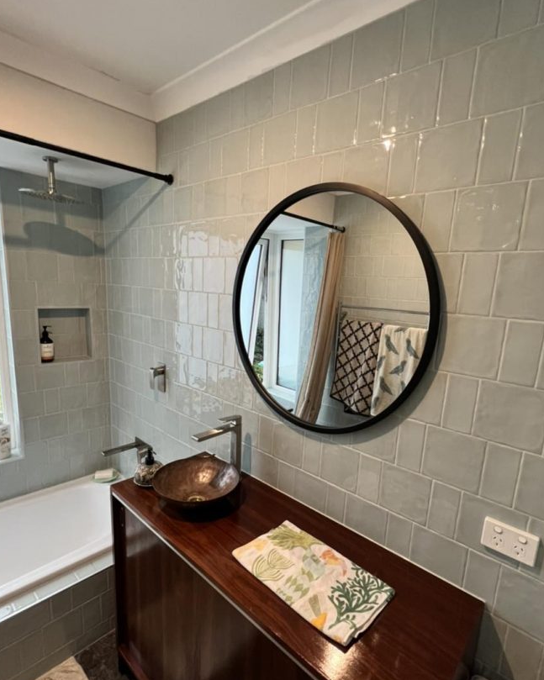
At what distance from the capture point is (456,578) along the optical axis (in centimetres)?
96

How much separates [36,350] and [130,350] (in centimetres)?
53

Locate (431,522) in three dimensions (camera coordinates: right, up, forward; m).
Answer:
(0.46, -0.53, 0.99)

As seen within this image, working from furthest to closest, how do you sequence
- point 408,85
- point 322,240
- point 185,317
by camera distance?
1. point 185,317
2. point 322,240
3. point 408,85

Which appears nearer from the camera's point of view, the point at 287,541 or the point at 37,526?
the point at 287,541

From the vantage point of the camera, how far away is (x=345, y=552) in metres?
1.06

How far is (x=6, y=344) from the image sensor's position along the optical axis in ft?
7.13

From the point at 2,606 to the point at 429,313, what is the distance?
6.46ft

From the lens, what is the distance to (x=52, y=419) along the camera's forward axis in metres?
2.27

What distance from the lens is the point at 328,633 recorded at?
795 mm

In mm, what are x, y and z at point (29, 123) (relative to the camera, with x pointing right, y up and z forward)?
(-958, 849, 1521)

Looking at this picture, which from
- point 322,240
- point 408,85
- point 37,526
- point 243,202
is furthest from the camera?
point 37,526

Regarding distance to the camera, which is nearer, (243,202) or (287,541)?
(287,541)

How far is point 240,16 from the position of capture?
121 cm

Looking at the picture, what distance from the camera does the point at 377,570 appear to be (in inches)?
39.6

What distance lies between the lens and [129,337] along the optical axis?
7.29ft

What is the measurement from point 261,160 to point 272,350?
711 millimetres

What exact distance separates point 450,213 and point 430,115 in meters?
0.26

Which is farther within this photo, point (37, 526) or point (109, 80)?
point (37, 526)

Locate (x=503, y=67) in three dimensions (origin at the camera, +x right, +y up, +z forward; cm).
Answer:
(53, 62, 85)

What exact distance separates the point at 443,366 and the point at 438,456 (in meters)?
0.25

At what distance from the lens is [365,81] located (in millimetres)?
1084

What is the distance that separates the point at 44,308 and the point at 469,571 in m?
2.42
